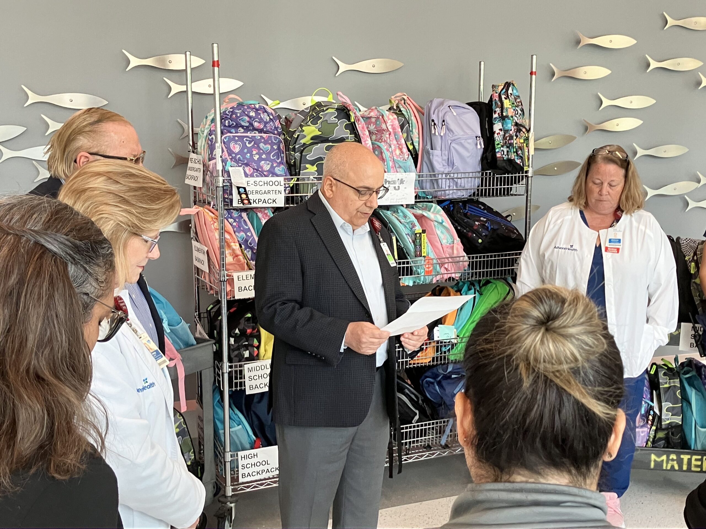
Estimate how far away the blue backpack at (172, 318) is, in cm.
278.5
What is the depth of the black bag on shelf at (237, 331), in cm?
310.5
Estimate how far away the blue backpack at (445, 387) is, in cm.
350.8
